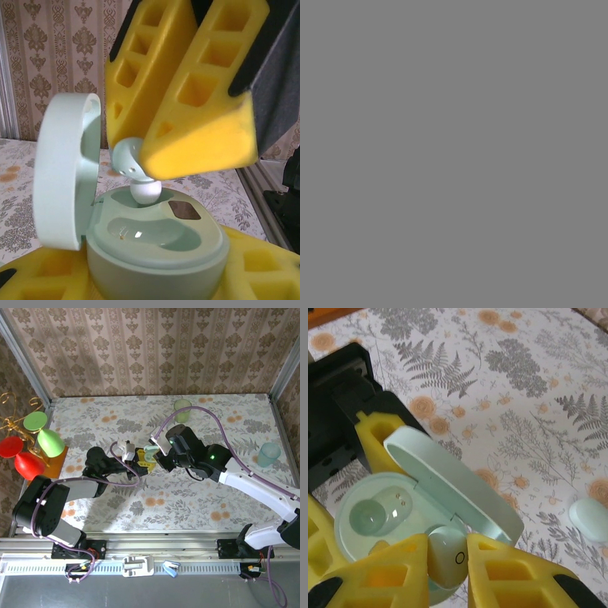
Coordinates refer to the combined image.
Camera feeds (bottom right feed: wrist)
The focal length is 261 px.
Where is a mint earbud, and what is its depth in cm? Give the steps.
Location: (448, 555)
Edges: (446, 525), (448, 588)
Apparent span = sqrt((448 - 446)^2 + (588 - 525)^2) = 63 px
Real span ≈ 2.0 cm
Depth = focal length * real span / apparent span = 261 * 2.0 / 63 = 8.3 cm
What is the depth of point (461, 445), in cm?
38.1
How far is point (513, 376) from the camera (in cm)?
43.9
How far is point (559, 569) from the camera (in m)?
0.065
